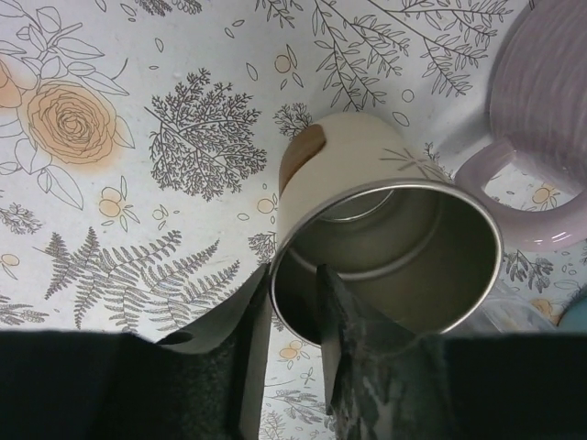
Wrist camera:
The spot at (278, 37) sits 15 cm from the camera.
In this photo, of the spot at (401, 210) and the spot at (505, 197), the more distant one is the spot at (505, 197).
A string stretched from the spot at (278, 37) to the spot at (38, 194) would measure 14 cm.
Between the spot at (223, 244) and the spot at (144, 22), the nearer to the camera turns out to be the spot at (144, 22).
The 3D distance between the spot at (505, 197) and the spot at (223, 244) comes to 17 cm.
